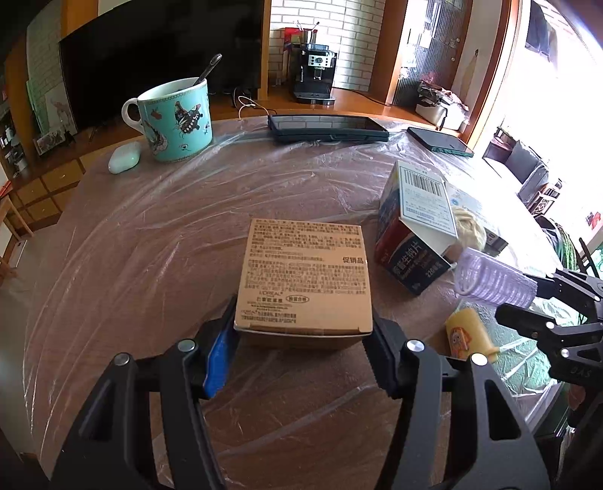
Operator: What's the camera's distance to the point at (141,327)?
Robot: 11.7 centimetres.
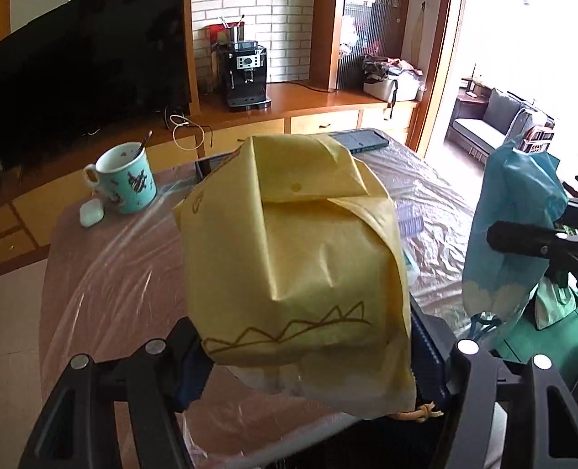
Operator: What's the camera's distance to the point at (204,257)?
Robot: 7.3 centimetres.
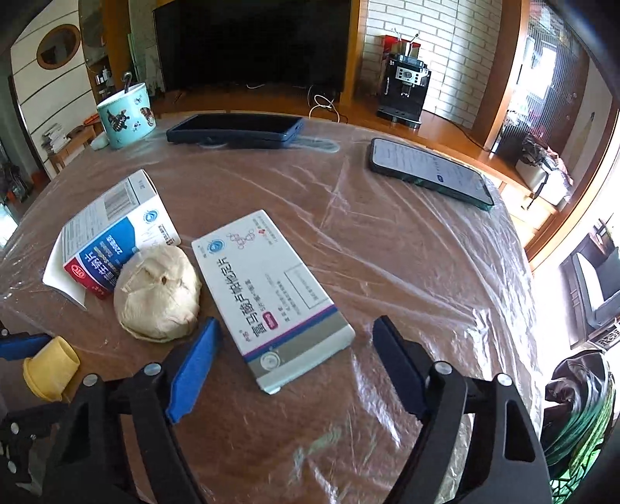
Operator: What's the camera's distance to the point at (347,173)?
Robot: 20.0 centimetres.
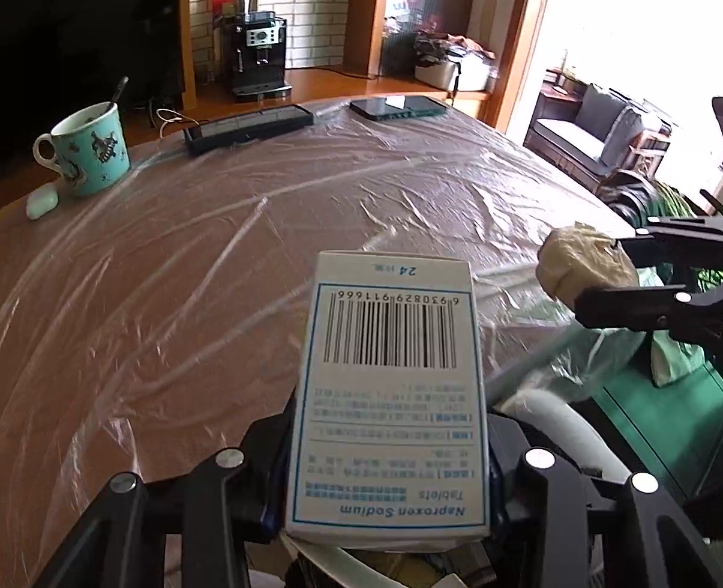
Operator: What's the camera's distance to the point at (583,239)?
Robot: 14.5 centimetres.
